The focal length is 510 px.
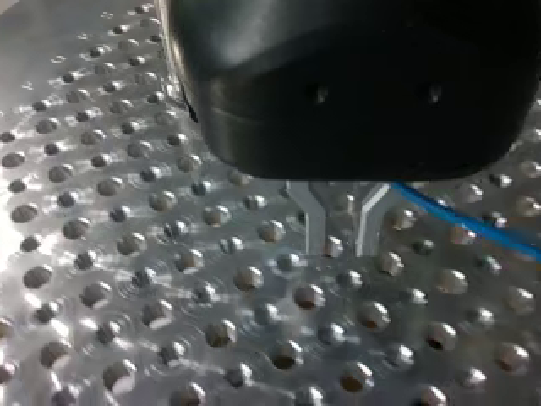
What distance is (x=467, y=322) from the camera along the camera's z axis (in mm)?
294

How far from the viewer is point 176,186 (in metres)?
0.374

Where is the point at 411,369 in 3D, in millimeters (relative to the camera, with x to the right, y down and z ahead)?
(78, 93, 279)

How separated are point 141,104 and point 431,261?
26.5cm

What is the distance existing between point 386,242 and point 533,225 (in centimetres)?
10.0

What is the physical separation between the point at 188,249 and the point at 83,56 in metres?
0.238

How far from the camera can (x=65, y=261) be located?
338 millimetres

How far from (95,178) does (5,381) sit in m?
0.151

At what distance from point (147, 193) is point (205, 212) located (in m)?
0.046

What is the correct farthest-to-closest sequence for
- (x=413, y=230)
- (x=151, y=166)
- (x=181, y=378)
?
1. (x=151, y=166)
2. (x=413, y=230)
3. (x=181, y=378)

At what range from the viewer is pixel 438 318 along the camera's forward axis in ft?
0.974

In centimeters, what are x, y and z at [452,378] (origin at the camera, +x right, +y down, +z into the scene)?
(10.0, 9.6, 27.4)

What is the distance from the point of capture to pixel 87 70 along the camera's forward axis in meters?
0.464

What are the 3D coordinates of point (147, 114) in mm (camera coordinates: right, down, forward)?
(-98, -71, 425)

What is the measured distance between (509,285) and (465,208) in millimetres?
62

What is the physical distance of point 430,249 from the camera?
0.328 m

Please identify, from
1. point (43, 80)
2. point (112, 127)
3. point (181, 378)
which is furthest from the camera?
point (43, 80)

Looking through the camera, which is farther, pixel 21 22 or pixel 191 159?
pixel 21 22

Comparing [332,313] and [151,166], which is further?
[151,166]

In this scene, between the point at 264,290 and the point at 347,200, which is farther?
the point at 347,200

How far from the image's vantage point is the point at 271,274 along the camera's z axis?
32.4 cm

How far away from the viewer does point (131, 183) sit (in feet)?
1.245

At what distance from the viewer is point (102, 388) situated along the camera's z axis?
28.4 centimetres
